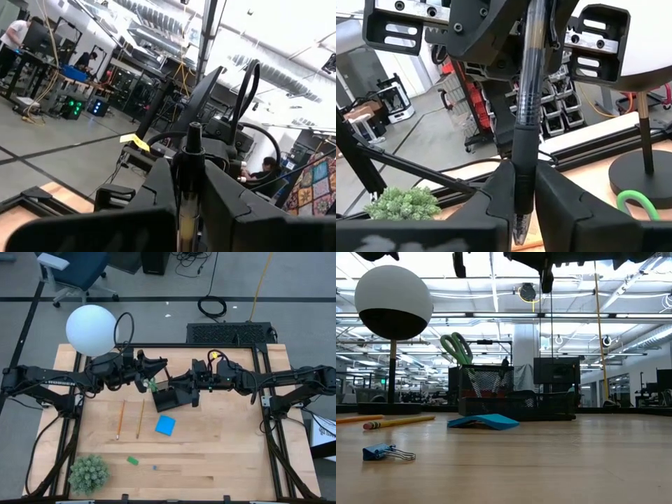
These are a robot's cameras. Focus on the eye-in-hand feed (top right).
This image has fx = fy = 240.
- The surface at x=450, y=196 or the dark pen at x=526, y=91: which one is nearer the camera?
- the dark pen at x=526, y=91
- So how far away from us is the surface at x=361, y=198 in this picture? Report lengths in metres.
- roughly 2.635m
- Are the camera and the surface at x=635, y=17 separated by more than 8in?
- yep
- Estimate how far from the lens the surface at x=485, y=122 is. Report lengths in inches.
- roughly 110.3in
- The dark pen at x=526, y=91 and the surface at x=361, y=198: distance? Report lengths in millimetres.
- roughly 3111mm
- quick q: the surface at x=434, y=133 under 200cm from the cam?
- nope
